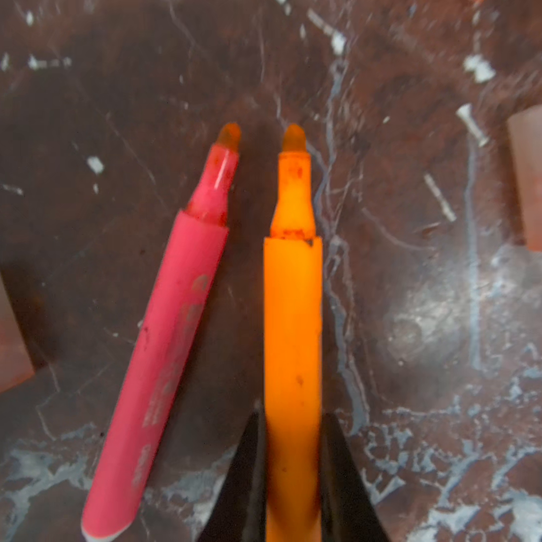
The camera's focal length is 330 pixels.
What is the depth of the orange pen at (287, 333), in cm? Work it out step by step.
Actual size ≈ 1.4 cm
Opposite edges: (264, 333), (321, 333)
Size in pixels = 321 - 264 = 57 px
Depth = focal length · actual size / size in pixels = 330 · 1.4 / 57 = 8.1 cm
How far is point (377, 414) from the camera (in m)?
0.105
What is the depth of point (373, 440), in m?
0.106
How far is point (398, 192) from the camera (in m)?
0.100
